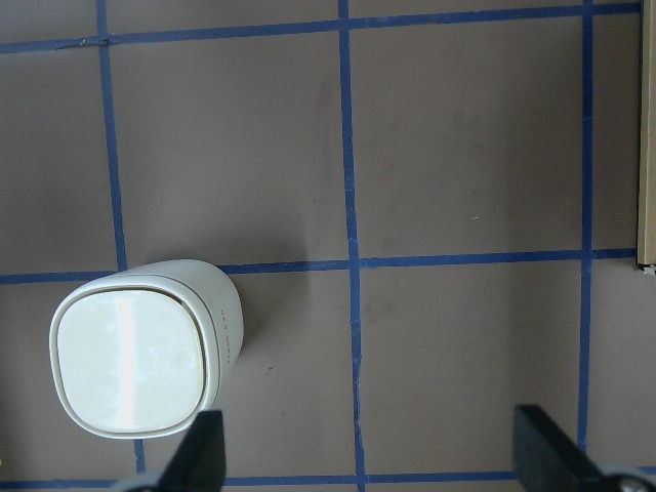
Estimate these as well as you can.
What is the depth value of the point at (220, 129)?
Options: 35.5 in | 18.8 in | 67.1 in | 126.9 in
18.8 in
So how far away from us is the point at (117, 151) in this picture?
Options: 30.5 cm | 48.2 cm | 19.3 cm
48.2 cm
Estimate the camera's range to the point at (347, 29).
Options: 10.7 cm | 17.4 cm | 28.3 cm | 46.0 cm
46.0 cm
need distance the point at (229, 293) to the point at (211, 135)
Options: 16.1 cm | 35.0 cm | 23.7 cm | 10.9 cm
16.1 cm
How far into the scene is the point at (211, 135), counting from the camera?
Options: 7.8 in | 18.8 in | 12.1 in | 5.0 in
18.8 in
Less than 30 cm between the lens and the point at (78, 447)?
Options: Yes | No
No
